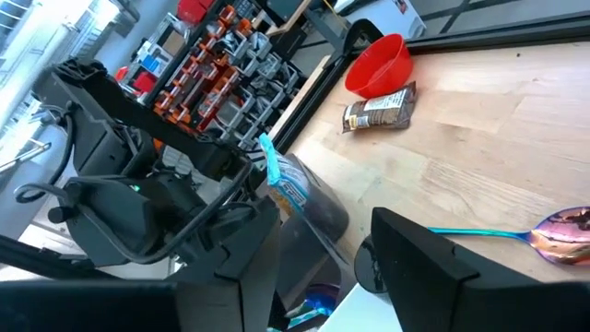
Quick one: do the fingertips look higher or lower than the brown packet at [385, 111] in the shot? lower
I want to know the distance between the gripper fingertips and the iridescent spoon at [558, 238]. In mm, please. 195 mm
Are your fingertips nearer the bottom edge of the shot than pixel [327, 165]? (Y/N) Y
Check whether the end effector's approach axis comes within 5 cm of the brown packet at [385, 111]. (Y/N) N
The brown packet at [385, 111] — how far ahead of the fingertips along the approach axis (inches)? 13.7 in
